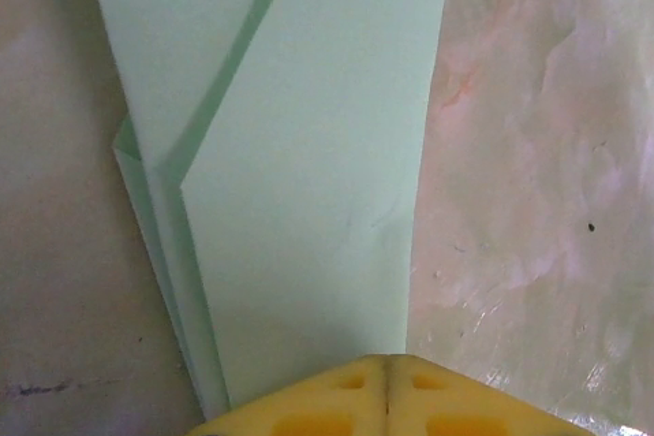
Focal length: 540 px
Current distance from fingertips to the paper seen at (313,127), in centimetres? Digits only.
4.2
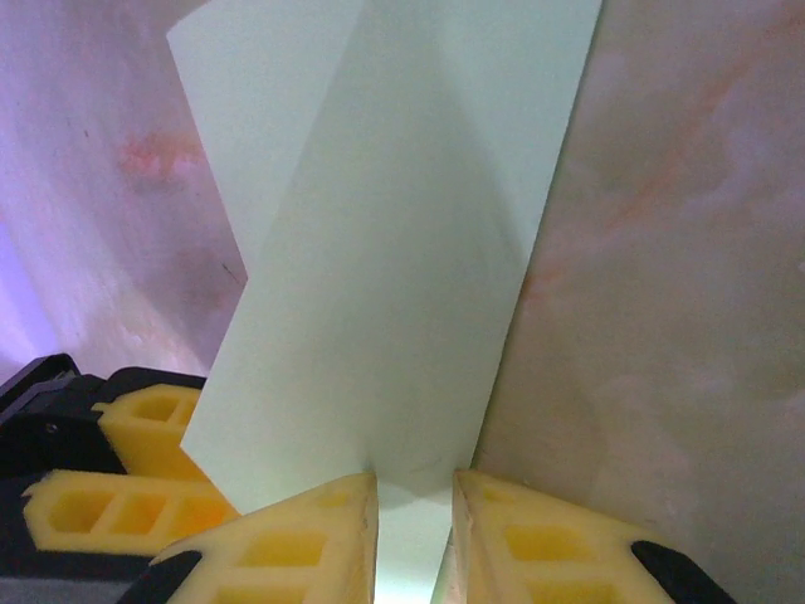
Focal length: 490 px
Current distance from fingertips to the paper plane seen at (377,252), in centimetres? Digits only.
4.6
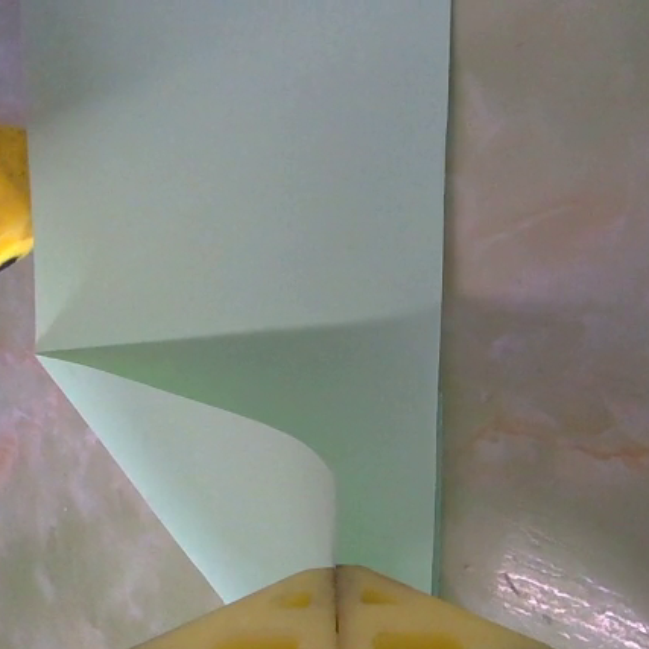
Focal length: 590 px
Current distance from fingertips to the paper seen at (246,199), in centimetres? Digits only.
8.8
